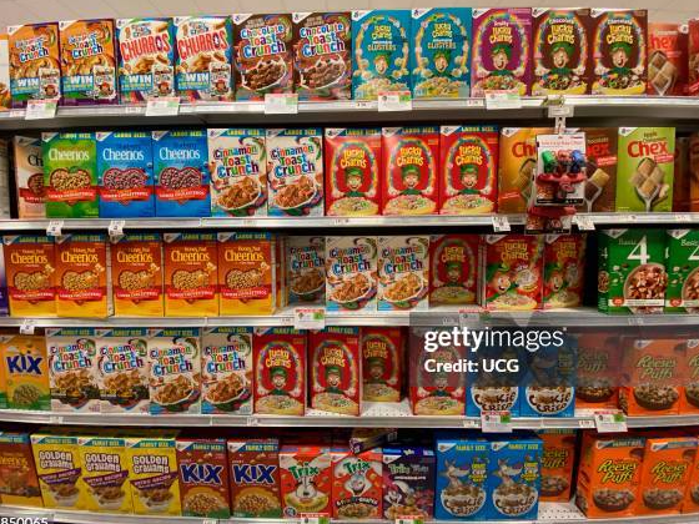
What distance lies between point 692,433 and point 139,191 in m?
2.80

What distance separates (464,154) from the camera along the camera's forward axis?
1628mm

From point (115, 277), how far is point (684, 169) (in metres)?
2.73

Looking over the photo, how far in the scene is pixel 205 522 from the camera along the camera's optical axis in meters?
1.77

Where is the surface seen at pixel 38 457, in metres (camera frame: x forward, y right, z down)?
(1.80, -1.52, 0.95)

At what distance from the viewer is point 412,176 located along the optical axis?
1.64 m

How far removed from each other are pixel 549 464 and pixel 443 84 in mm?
1849

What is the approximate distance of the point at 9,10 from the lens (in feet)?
11.9

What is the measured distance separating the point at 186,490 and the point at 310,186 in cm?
155

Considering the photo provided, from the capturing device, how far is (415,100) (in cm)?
158

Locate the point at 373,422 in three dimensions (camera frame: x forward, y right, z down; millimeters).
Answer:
(1696, 107, 719)

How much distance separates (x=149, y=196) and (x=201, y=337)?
689 mm

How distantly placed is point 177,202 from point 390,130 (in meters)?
1.01

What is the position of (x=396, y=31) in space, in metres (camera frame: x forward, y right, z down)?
(1.58, 0.20, -0.99)

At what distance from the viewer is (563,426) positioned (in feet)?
5.58

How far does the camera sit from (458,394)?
5.67 ft

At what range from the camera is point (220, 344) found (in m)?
1.74

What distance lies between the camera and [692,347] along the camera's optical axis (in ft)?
5.73
